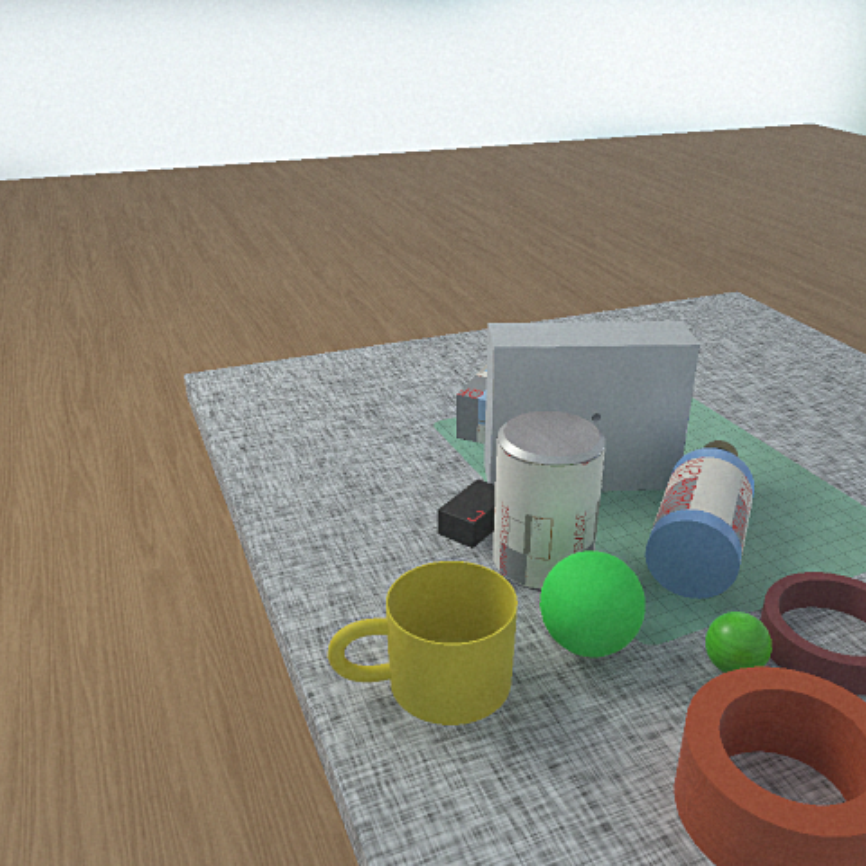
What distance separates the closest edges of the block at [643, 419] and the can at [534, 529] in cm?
6.0
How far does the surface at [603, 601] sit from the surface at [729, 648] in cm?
8.3
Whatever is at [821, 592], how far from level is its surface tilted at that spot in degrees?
90
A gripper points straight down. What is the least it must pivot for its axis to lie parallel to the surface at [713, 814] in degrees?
0
